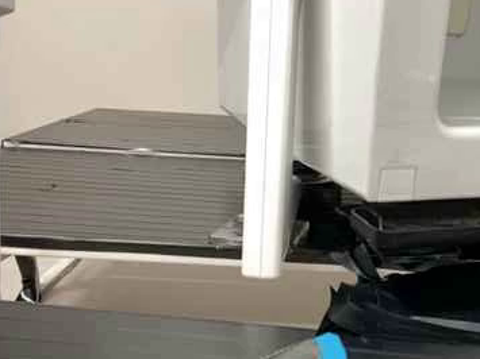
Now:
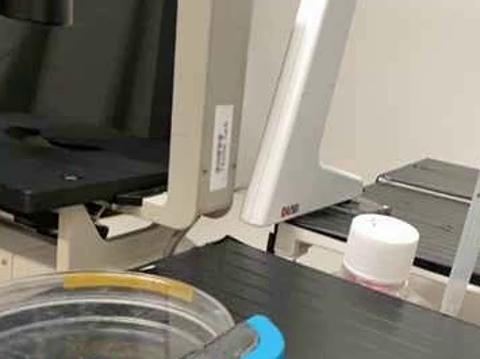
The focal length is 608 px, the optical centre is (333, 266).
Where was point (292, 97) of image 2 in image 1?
out of view
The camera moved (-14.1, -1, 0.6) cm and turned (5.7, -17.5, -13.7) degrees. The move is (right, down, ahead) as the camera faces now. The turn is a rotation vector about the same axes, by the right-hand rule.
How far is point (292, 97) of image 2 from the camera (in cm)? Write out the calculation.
Match in image 1: out of view, so can't triangulate
Depth ~ 38.0 cm
